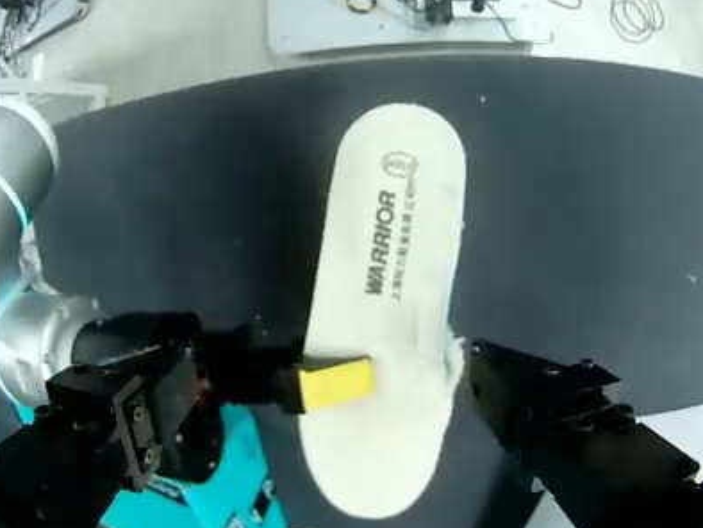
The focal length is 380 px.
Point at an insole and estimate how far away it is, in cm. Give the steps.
Position in the image: (384, 298)
Edges: (311, 305), (446, 315)
Size in pixels = sqrt((446 - 311)^2 + (315 - 305)^2) = 135 px
Actual size: about 6.9 cm
Distance = focal length * actual size / size in pixels = 380 * 6.9 / 135 = 19.4 cm
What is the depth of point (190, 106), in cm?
37.8
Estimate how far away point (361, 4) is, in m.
0.908
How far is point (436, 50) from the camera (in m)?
0.930
